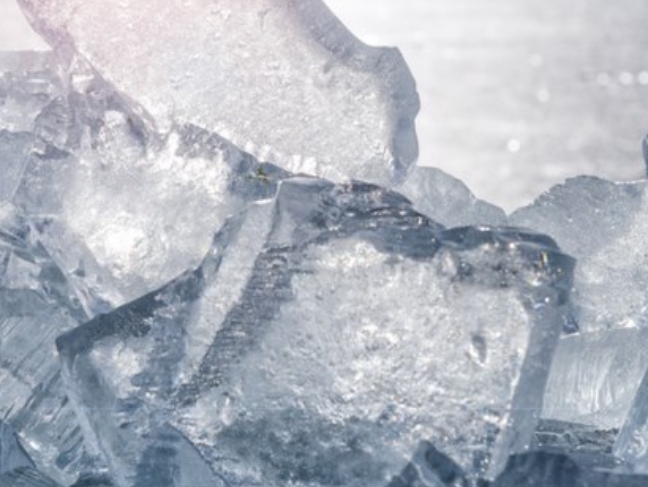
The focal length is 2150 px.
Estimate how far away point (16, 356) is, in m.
1.366
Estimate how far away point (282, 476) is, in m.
1.277
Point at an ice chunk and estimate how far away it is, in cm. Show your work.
Pixel: (329, 350)
Edges: (78, 388), (557, 312)
Span in the image = sqrt((557 - 78)**2 + (388 - 312)**2) = 485 px
Physical span ~ 29.0 cm
Distance from the camera = focal length * physical span / span in the image = 2150 * 29.0 / 485 = 128.6 cm
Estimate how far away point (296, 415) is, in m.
1.281
